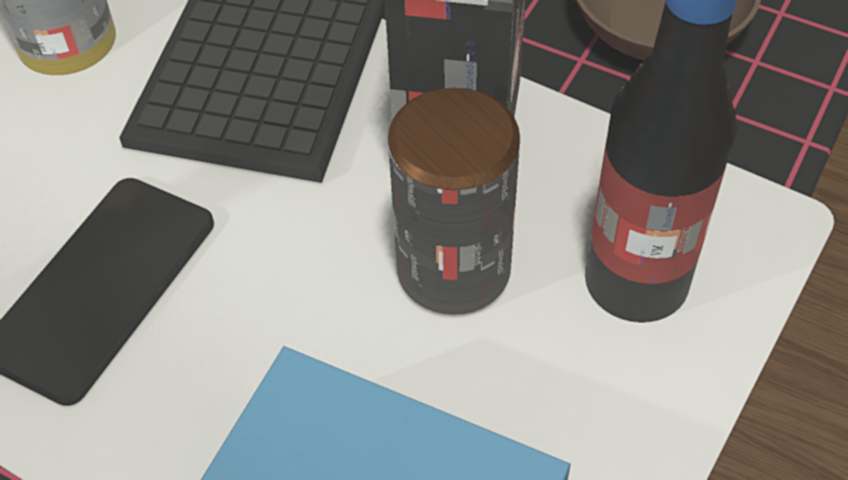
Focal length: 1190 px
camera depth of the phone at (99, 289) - 0.673 metres
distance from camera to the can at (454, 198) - 0.577 metres
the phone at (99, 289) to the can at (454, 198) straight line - 0.226 metres
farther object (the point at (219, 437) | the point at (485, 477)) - the point at (219, 437)
